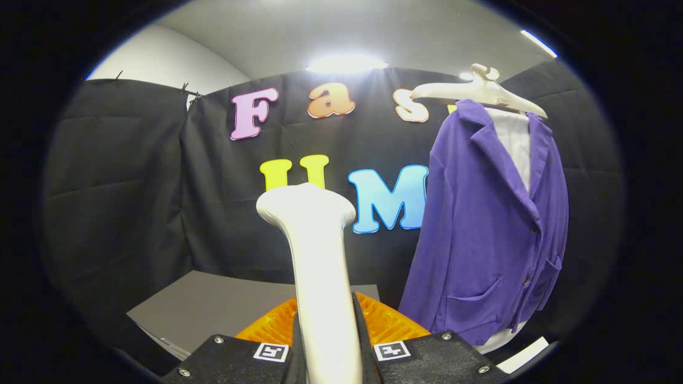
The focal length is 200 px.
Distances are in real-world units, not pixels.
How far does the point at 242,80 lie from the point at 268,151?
2002 millimetres

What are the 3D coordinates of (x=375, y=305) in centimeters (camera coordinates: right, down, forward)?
(2.3, 8.2, 10.7)

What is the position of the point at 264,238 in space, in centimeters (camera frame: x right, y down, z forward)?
(-34.2, 23.3, 81.7)

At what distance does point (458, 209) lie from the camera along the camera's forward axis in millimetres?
279

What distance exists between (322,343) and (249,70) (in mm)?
2993

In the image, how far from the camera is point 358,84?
905 mm

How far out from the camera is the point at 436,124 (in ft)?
2.787

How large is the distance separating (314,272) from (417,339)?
72mm

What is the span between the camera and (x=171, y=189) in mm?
709

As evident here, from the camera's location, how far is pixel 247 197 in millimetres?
820

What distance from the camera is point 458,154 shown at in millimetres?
290

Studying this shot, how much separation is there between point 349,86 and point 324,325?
1.091 metres

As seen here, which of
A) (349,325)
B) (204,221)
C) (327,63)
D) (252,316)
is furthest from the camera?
(327,63)

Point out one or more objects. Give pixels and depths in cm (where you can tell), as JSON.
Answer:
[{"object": "white hanger", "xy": [477, 92]}, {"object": "purple jacket", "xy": [483, 227], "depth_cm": 26.7}, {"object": "steamer", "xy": [318, 275], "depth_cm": 10.6}, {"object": "grey table", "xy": [208, 306], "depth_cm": 27.6}]

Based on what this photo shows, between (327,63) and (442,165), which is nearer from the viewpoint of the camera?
(442,165)

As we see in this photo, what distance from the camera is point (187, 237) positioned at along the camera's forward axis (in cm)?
74.5

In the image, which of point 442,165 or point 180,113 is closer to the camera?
point 442,165

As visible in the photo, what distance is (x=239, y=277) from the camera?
2.591 ft
